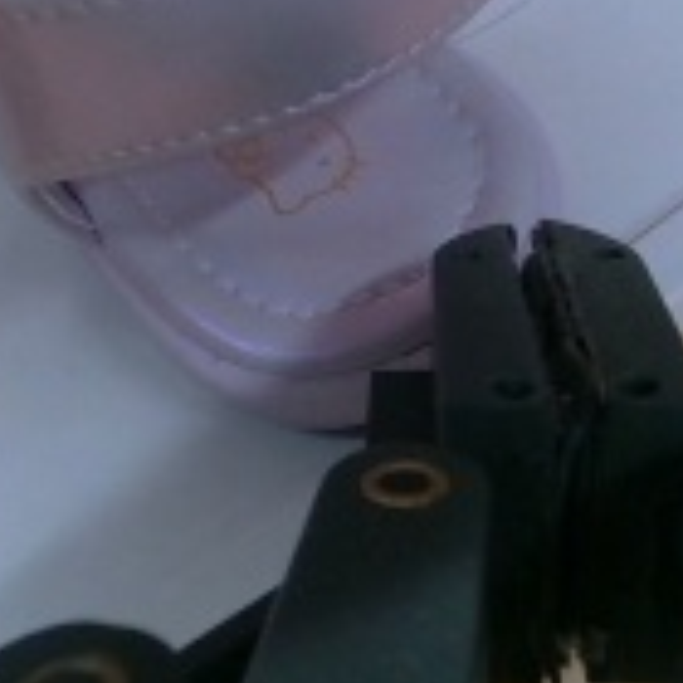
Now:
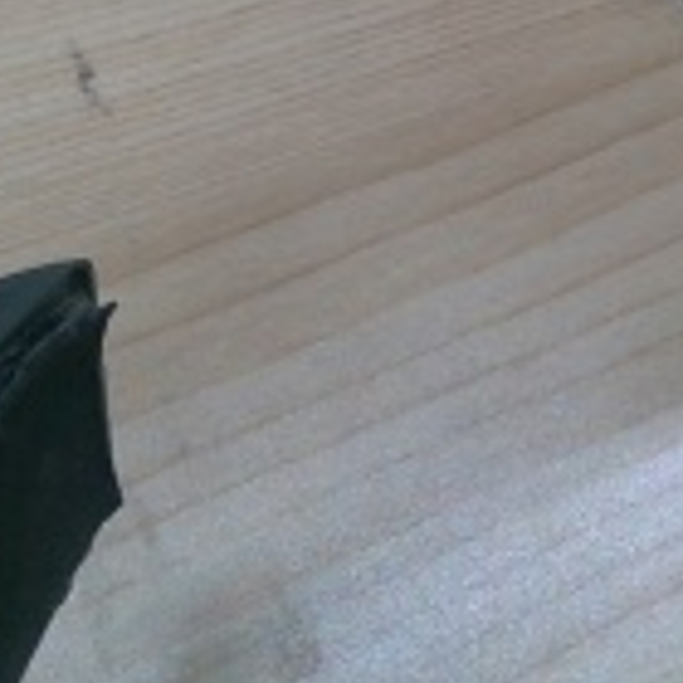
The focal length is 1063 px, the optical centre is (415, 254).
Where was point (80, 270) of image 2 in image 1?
on the gripper
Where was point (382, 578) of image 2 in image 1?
out of view
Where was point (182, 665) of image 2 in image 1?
out of view
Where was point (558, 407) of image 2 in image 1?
out of view
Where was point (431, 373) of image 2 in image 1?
out of view
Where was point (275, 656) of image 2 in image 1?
out of view
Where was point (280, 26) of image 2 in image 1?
out of view
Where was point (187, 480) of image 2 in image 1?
out of view
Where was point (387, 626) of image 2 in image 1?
out of view
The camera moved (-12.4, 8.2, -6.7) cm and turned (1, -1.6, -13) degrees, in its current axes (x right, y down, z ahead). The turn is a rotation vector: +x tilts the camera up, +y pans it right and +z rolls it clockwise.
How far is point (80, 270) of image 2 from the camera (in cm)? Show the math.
Match in image 1: it moves with the camera, so can't triangulate
Depth by eye ≈ 9.1 cm
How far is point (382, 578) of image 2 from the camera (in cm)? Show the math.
Match in image 1: out of view, so can't triangulate
Depth by eye ≈ 13.1 cm
